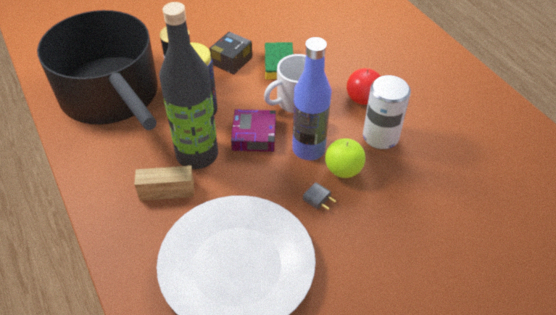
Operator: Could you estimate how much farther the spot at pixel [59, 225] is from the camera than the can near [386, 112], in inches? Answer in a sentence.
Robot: The spot at pixel [59, 225] is farther by 42.2 inches.
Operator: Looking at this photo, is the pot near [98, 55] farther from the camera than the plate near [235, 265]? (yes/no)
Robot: yes
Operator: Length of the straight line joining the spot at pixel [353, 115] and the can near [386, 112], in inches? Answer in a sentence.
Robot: I'd say 5.3 inches.
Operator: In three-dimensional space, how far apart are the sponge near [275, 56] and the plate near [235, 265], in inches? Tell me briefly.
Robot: Just about 18.6 inches.
